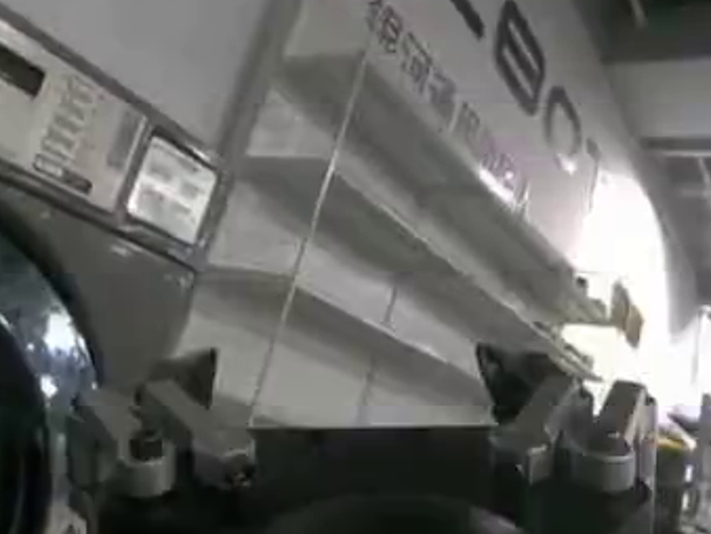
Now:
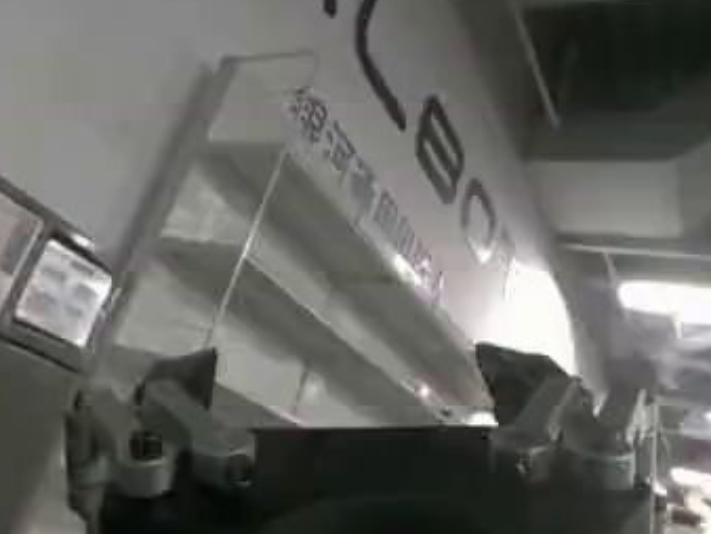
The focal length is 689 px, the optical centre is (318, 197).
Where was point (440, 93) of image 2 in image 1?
out of view
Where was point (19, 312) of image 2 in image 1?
[132, 208]
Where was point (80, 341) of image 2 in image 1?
[190, 239]
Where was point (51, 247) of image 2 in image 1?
[155, 143]
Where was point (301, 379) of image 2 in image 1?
[392, 294]
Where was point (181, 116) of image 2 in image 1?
[257, 34]
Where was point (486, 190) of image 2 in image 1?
[569, 97]
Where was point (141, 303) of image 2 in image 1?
[233, 221]
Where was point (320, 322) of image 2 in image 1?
[410, 235]
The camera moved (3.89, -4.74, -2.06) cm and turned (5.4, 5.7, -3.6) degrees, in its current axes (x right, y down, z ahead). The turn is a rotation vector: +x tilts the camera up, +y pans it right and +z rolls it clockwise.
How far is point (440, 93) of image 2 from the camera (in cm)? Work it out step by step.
In image 1: out of view, so can't triangulate
Depth ≈ 248.9 cm
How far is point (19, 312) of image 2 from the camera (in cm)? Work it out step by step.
In image 1: (132, 208)
Lens distortion: small
Without the rotation = (132, 208) rotated by (-5.4, -5.7, 3.6) degrees = (53, 260)
Shift in y = 260 - 312 = -52 px
Pixels from centre = 260 - 197 = 63 px
Depth = (focal length · move down - pixels from centre · move ahead) / shift = (689 · (-4.74) - 63 · (-2.06)) / (-52) = (-3265.86 - (-129.78)) / (-52) = -3136.08 / (-52) = 60.3 cm
